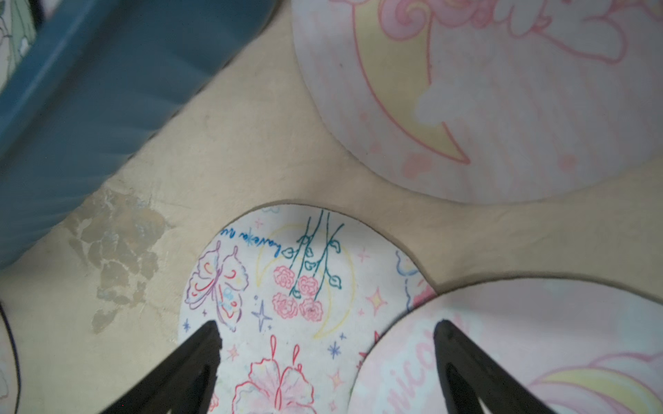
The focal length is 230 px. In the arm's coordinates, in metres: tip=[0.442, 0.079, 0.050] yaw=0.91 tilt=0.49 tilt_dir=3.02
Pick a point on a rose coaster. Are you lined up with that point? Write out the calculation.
Rose coaster: at (302, 283)
Where the gripper would land: (344, 303)
Offset right in the image ≈ -0.024 m
Offset up in the image ≈ 0.008 m
Image right, in the arm's axes = (cos(yaw), sin(yaw)) = (cos(0.91), sin(0.91)) = (0.614, 0.790)
Image up, in the arm's axes = (-sin(yaw), cos(yaw)) = (-0.790, 0.614)
Move = offset right * image right + offset up * image up = -0.024 * (0.614, 0.790) + 0.008 * (-0.790, 0.614) = (-0.021, -0.014) m
New position = tip + move = (0.442, 0.079) + (-0.021, -0.014) = (0.421, 0.065) m
Length of the move = sqrt((-0.021)^2 + (-0.014)^2) = 0.025 m
Lined up (within 0.02 m)? 0.025 >= 0.02, so no
